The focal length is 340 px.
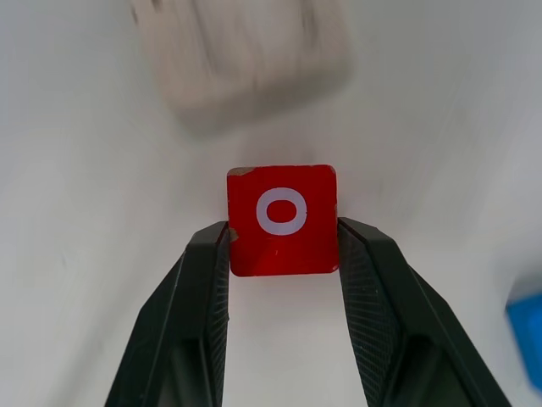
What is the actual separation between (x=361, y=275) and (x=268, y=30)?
0.08 m

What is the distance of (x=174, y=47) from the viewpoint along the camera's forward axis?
101 millimetres

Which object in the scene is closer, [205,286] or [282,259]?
[205,286]

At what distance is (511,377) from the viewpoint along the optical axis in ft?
0.36

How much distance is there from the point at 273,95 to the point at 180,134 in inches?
1.26

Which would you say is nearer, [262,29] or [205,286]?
[205,286]

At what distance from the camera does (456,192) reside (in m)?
0.11

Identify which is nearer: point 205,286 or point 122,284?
point 205,286

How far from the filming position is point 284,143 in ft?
0.35

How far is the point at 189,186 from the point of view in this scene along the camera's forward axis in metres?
0.11

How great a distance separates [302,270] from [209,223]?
0.04 m

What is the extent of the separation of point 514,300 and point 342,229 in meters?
0.07

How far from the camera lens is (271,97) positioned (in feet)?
0.35

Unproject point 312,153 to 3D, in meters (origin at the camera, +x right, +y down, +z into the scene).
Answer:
(0.015, -0.016, 0.109)

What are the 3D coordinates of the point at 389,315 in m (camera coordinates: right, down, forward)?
(0.023, 0.021, 0.062)

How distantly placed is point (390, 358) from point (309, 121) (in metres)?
0.07

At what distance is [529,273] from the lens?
11.2 centimetres

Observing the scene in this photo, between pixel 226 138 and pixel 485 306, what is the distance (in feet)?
0.34

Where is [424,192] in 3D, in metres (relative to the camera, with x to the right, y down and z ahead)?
(0.053, -0.003, 0.112)

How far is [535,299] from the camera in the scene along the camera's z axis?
0.11m

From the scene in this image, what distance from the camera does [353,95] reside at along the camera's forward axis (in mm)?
108
